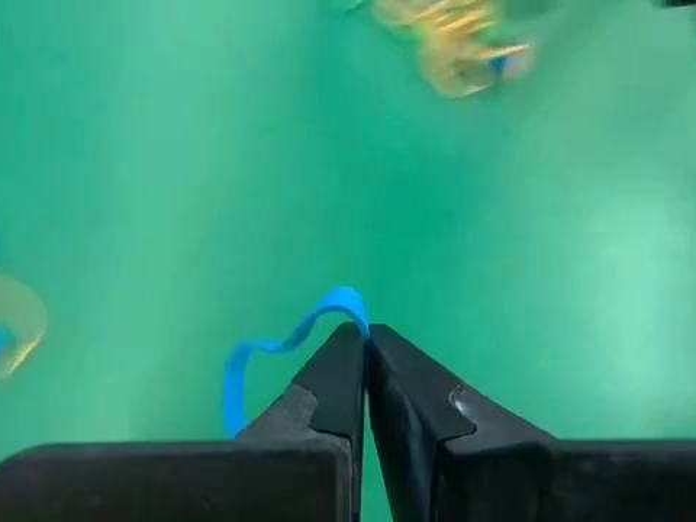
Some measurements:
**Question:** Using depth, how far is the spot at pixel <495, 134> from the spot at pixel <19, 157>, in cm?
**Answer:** Around 33.2 cm

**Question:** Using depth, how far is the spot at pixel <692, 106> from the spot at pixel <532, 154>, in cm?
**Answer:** Around 20.4 cm

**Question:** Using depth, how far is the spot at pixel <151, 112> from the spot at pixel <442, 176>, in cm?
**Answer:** Around 20.7 cm

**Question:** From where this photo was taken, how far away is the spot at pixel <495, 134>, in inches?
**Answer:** Around 14.9 in

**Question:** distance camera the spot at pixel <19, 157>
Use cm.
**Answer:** Around 26.5 cm

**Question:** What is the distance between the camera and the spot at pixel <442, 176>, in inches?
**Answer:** Around 13.8 in

